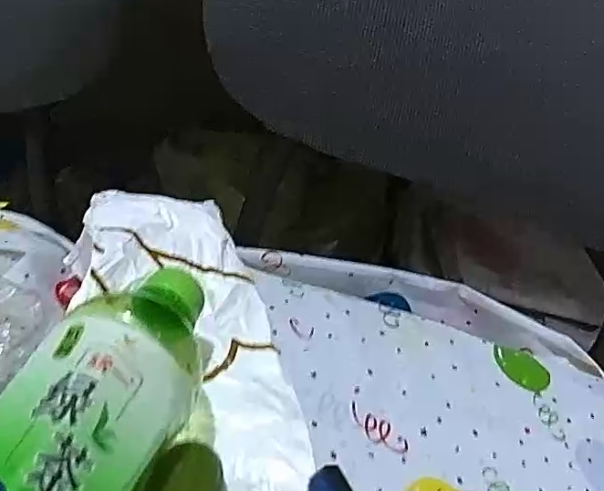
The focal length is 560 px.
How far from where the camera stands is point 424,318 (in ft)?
1.28

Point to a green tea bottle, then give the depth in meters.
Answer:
(84, 443), 0.154 meters

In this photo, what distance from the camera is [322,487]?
0.361 ft

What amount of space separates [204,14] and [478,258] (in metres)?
0.40

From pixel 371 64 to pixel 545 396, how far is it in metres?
0.23

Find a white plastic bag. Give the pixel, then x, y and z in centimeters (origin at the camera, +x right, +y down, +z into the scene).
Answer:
(248, 388), at (-2.5, 7.0, 26.9)

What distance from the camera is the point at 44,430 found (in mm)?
150

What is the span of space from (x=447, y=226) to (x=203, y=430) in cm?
47.4

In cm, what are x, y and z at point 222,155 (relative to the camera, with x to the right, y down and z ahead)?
(-9.4, -11.0, 67.9)

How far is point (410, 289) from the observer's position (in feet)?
1.34

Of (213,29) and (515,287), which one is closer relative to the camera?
(213,29)

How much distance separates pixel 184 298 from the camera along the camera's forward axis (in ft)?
0.81

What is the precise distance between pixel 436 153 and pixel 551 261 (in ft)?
1.28

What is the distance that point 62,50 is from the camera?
0.33 metres

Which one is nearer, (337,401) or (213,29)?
(337,401)

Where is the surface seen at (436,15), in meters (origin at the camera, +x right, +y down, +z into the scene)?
(0.087, -0.138, 0.315)

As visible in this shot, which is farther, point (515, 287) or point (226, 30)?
point (515, 287)

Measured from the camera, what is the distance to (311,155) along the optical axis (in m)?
0.75

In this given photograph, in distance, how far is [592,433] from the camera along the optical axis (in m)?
0.32
